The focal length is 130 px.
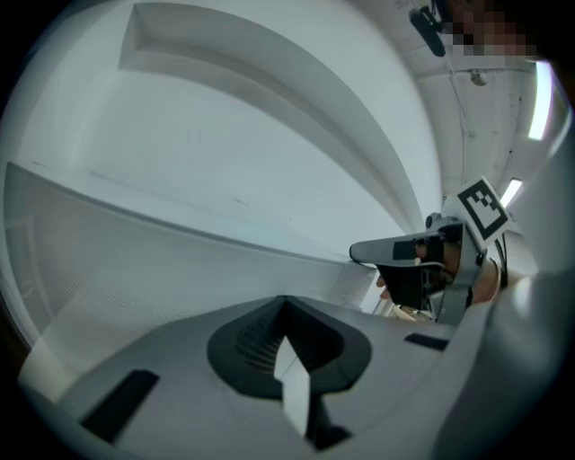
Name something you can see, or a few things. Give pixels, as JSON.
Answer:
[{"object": "mesh-patterned door", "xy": [136, 261]}]

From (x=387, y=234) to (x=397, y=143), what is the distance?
2.357 feet

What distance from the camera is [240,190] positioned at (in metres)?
0.37

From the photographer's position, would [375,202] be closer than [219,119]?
No

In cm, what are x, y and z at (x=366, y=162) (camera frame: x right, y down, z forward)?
(41.8, -35.9, 61.3)

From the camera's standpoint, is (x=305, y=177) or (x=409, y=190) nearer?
(x=305, y=177)

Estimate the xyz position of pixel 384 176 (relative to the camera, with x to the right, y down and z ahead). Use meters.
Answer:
(0.590, -0.325, 0.690)

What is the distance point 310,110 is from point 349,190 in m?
0.38

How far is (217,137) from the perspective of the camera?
30.3 centimetres

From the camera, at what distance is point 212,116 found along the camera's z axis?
0.28m

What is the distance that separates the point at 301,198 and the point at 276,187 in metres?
0.10

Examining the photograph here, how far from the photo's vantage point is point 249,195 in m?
0.39

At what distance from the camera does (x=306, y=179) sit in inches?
18.41

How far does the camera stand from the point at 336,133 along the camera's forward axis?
483mm

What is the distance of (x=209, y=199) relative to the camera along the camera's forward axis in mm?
334

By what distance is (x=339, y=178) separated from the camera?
0.54 m

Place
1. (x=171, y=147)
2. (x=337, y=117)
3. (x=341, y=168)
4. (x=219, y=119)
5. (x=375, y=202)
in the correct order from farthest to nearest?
(x=375, y=202) > (x=341, y=168) > (x=337, y=117) > (x=219, y=119) > (x=171, y=147)

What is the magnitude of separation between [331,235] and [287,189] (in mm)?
297
